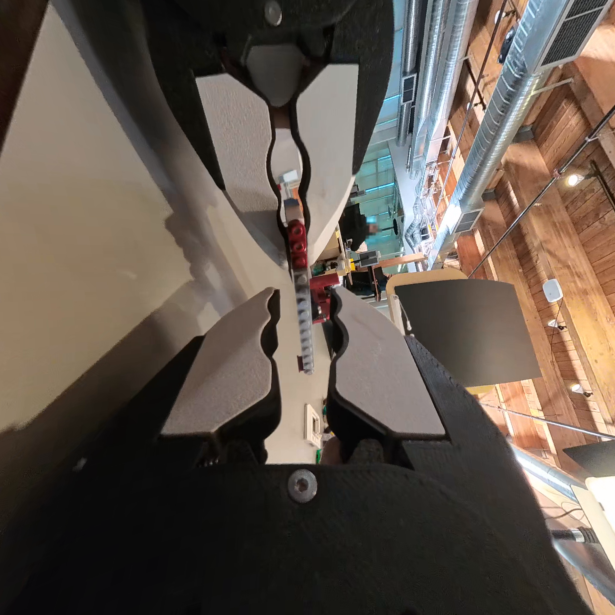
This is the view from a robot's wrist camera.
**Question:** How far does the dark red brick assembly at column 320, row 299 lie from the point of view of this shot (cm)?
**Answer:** 34.0 cm.

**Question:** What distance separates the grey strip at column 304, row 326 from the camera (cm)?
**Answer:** 15.0 cm.

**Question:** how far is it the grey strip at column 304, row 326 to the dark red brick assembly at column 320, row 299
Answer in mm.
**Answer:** 192 mm.

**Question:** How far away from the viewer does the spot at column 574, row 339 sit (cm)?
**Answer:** 287.5 cm.

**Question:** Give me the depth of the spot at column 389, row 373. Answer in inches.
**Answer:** 3.1 in.

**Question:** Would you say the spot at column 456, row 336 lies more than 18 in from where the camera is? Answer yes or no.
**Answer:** Yes.

